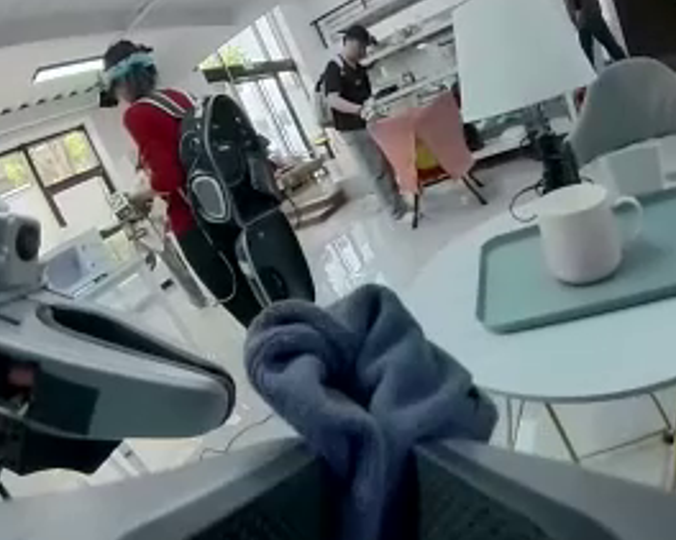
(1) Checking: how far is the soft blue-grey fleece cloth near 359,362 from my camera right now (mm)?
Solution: 109 millimetres.
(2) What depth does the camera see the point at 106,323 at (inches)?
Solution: 6.9 inches.
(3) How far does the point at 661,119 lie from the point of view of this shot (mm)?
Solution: 915 millimetres.
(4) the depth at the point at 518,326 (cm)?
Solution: 37.6 centimetres.
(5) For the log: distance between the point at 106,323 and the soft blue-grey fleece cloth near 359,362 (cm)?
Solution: 13.7 centimetres.
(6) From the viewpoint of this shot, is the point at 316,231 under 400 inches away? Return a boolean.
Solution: True
